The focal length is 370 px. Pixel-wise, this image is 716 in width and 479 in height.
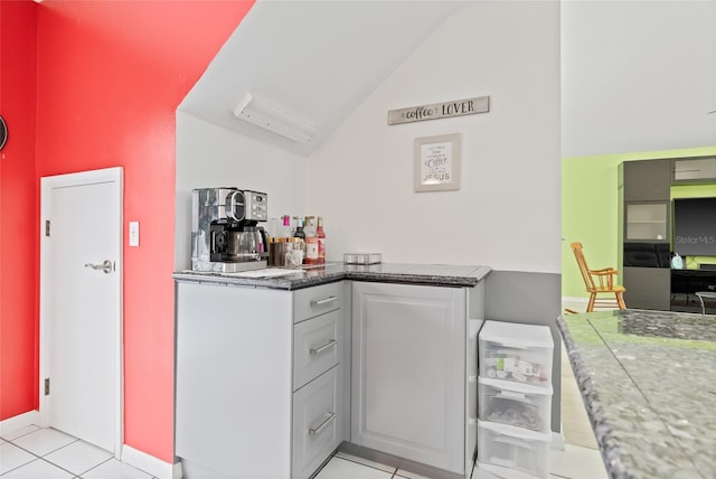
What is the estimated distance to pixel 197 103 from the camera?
6.35 feet

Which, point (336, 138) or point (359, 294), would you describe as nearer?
point (359, 294)

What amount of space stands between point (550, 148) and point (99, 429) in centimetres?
315

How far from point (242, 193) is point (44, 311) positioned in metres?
1.77

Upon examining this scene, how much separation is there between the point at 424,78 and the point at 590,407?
247 centimetres

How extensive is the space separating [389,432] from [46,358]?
2.30 m

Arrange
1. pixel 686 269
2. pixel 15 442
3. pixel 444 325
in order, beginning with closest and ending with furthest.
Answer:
pixel 444 325, pixel 15 442, pixel 686 269

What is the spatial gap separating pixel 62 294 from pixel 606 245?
7656 mm

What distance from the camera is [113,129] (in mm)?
2162

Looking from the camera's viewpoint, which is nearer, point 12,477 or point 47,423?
point 12,477

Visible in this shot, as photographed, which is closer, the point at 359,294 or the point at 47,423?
the point at 359,294

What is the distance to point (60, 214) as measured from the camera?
2.40m

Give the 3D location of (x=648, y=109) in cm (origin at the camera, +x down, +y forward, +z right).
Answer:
(-130, 367, 290)

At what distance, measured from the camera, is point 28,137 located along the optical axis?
247 cm

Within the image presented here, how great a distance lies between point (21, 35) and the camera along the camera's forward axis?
244cm

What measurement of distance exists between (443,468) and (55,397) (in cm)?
247

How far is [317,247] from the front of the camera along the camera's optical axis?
249cm

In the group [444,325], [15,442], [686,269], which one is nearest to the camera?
[444,325]

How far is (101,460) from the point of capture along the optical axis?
6.74ft

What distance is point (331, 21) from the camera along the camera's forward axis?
6.68 ft

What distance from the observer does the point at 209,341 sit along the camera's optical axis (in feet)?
5.89

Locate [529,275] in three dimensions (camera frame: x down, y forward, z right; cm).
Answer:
(22, 223, 104)

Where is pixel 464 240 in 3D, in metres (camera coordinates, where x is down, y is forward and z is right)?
(0.00, 2.40, 0.70)
